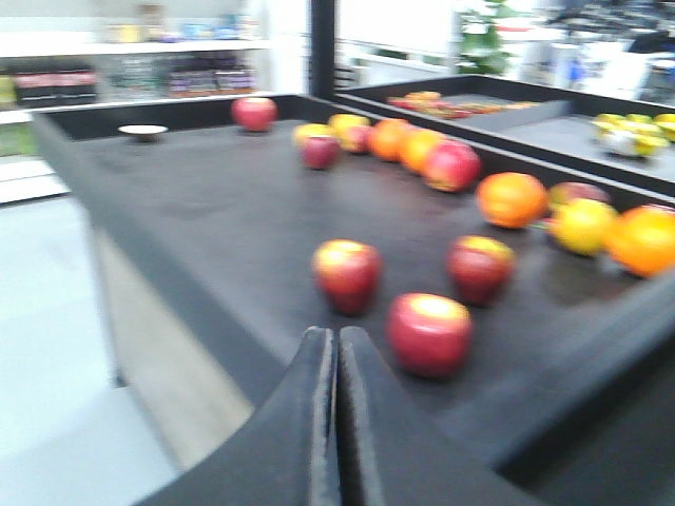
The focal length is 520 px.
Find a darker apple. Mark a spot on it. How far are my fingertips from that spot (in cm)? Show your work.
Where the fingertips would meet: pixel (334, 367), depth ≈ 12.0 cm
Darker apple: pixel (254, 113), depth ≈ 135.3 cm
Forward = object depth - fingertip depth = 135.3 - 12.0 = 123.3 cm
Right of the fingertips ≈ -20.6 cm
Down from the fingertips ≈ -35.4 cm
Straight-line distance = √(forward² + right² + down²) = √(123.3² + (-20.6)² + (-35.4)²) = 129.9 cm
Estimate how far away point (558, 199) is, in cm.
87.1
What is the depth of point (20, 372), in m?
1.520
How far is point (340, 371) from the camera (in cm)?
10.4
